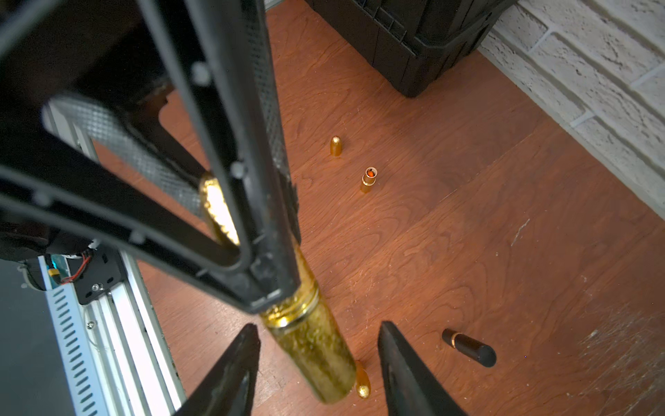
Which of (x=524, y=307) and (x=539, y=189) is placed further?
(x=539, y=189)

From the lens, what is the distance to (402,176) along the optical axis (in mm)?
385

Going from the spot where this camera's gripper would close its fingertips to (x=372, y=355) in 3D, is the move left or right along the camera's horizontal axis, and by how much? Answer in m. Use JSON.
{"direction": "right", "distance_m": 0.068}

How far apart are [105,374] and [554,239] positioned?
2.207 feet

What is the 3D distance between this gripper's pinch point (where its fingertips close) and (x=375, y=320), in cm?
26.7

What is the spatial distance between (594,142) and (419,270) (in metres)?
0.37

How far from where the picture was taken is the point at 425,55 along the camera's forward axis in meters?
0.33

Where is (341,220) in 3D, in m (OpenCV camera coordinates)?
(0.031, 0.023, 0.371)

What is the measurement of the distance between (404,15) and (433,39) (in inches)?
1.94

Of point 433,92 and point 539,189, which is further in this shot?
point 433,92

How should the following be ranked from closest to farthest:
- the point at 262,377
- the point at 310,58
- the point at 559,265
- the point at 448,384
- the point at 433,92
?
the point at 262,377 < the point at 448,384 < the point at 559,265 < the point at 433,92 < the point at 310,58

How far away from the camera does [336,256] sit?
1.171 feet

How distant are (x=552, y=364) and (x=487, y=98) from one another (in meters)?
0.39

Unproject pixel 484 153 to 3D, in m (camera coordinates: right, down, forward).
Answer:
(0.271, -0.079, 0.388)

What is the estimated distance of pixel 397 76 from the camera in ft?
1.33

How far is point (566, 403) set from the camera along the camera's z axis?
11.53 inches

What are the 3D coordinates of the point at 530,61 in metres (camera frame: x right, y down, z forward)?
(0.373, -0.238, 0.415)

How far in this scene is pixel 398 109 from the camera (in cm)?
42.0

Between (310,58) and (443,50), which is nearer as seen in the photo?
(443,50)

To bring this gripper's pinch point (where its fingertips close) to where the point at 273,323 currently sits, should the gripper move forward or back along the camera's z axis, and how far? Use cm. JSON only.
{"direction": "back", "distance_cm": 2.2}

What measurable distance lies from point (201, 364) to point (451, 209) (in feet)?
1.40

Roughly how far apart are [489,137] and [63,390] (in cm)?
73.6

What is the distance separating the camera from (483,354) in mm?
243

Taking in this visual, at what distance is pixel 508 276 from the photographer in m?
0.34

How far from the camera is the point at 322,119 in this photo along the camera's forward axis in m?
0.42

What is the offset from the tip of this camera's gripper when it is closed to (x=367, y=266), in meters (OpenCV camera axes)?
(0.068, 0.036, 0.255)

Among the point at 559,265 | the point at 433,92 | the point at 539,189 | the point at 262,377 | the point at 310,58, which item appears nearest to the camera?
the point at 262,377
